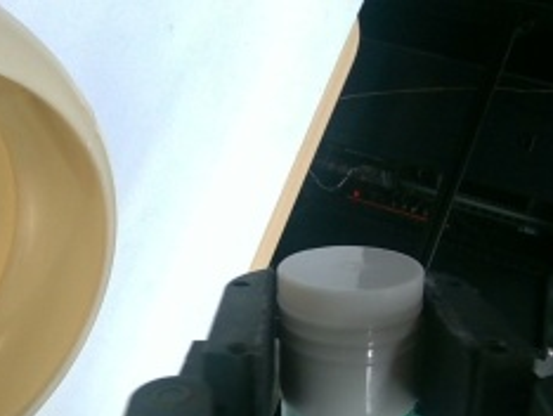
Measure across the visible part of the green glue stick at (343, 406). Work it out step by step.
Actual size ≈ 2.3 cm
Opposite edges: (284, 406), (412, 406)
Apparent size = 412 - 284 = 128 px
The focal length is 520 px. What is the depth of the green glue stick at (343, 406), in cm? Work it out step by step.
Depth = focal length * actual size / apparent size = 520 * 2.3 / 128 = 9.3 cm
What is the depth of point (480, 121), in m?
1.237
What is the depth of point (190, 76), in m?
0.298
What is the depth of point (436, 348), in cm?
8.7
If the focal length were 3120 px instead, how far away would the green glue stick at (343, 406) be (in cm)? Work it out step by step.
Depth = focal length * actual size / apparent size = 3120 * 2.3 / 128 = 56.1 cm
